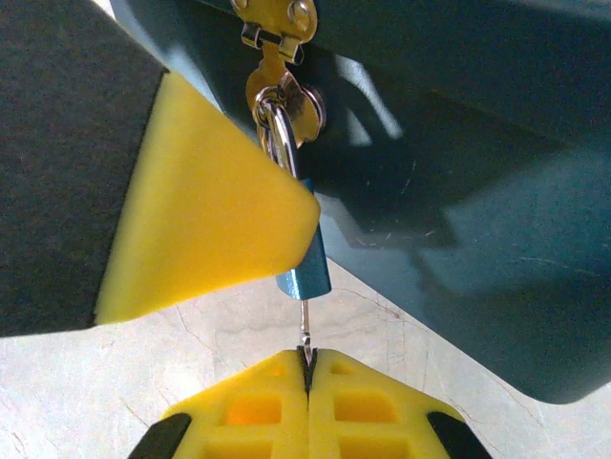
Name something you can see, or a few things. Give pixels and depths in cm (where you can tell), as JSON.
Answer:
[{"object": "key", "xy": [306, 334]}, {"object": "padlock", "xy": [306, 272], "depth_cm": 8.4}]

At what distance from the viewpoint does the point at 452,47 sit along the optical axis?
0.175 ft

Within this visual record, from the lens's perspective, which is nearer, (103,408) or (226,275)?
(226,275)

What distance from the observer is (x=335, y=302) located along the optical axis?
0.171 meters

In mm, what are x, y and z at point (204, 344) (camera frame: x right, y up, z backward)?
(-48, -57, -186)

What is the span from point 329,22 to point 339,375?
0.068m

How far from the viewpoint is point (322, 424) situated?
61 millimetres

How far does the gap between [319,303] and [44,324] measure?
0.134 meters

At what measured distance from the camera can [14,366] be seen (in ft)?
0.737

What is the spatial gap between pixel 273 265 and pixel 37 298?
0.042 meters

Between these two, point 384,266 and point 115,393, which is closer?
point 384,266

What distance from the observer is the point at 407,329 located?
0.514 feet

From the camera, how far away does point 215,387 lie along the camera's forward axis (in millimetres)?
73

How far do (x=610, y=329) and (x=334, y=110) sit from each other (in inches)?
2.64

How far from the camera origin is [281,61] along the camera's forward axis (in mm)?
80

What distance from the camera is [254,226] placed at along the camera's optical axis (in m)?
0.067

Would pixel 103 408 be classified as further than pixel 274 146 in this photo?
Yes

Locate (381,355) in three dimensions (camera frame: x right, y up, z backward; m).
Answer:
(0.034, -0.052, -0.157)
